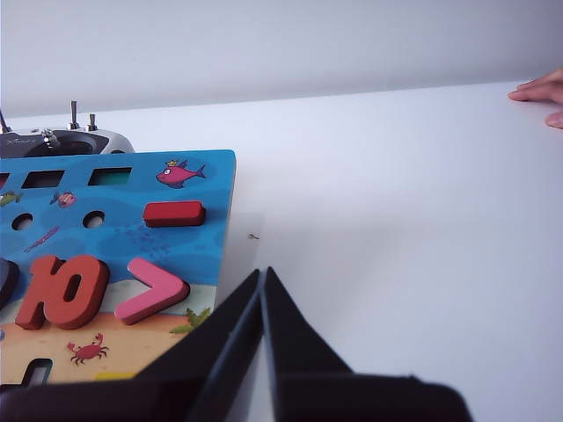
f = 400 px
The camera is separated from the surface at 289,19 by 46.9 cm.
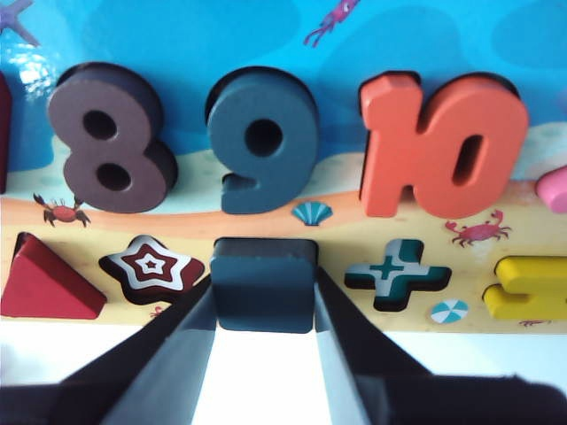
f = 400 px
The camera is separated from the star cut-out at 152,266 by 14.1 cm.
